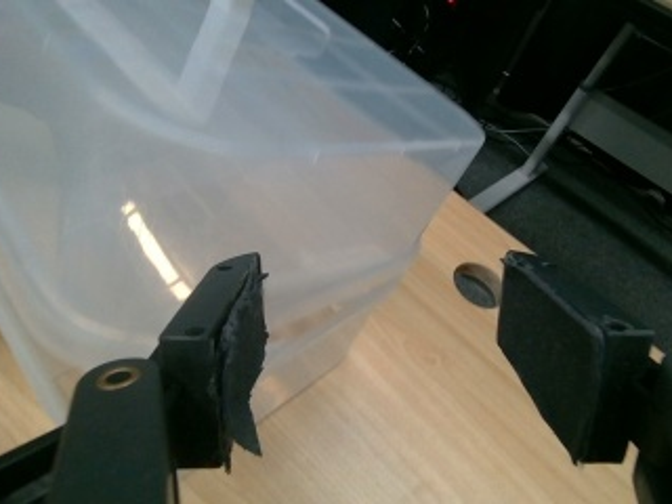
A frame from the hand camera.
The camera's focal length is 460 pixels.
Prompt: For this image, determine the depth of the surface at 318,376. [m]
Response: Around 0.303 m

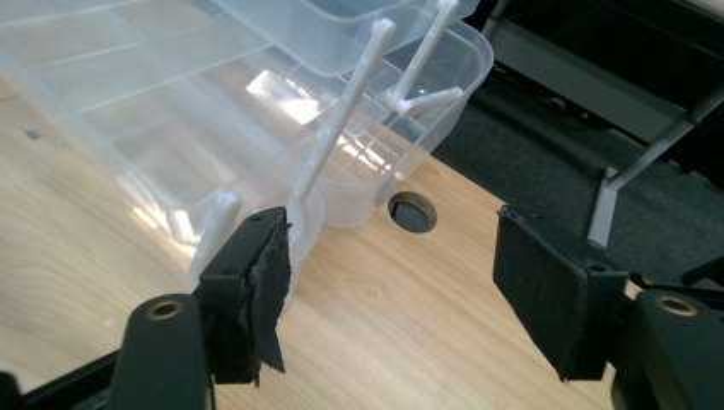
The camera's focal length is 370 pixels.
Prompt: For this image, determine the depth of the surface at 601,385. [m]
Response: Around 0.293 m

